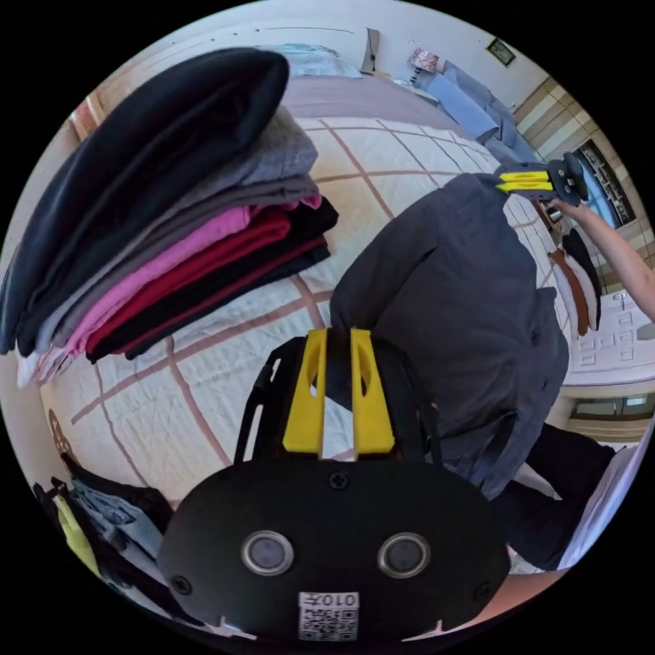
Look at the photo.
- Along the viewing direction, how far away is the point at x=202, y=228? Give it in inches. A rough figure will do.
= 3
- Quick one: depth of the point at x=260, y=245? Give it in inches. A rough figure will do.
= 5
- Is the camera more than 1.7 inches away from the point at x=225, y=183? Yes or no?
= Yes
- Estimate the distance between the camera and the point at x=290, y=300. Give it in inches. A rough figure will do.
= 8
- Where along the depth axis is the point at x=230, y=208, counting from the camera? Give it in inches. A rough figure will do.
= 3
- If I'm looking through this camera, how far away is the point at x=456, y=420? Give it in inches. A rough figure will do.
= 7
